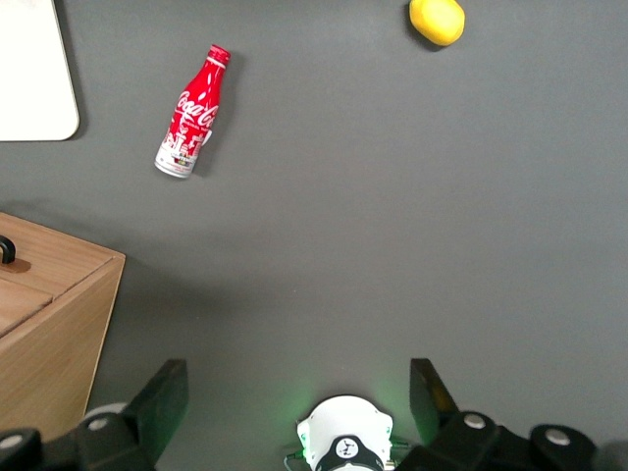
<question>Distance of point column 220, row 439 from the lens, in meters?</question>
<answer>About 0.750 m from the camera.</answer>
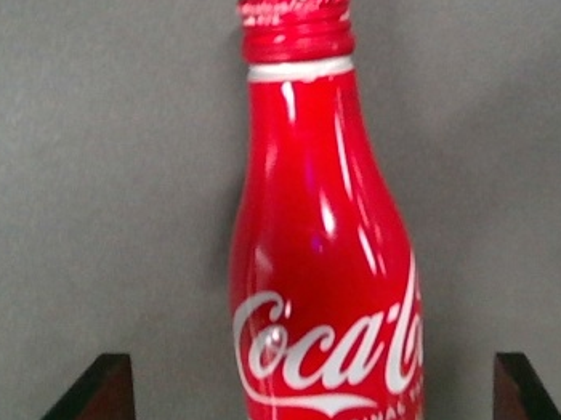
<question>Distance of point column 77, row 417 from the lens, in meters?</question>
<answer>About 0.123 m from the camera.</answer>
